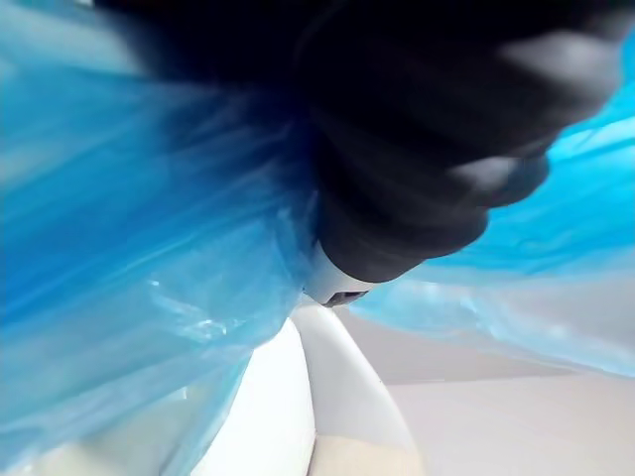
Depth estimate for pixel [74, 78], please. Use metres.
roughly 0.091 m
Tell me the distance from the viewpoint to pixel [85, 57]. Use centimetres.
roughly 8.2 cm
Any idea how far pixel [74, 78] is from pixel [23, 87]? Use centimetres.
roughly 3.6 cm
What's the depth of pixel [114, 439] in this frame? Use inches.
roughly 5.2 in
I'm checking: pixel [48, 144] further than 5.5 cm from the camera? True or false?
true
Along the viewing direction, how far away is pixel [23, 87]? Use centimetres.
roughly 10.6 cm
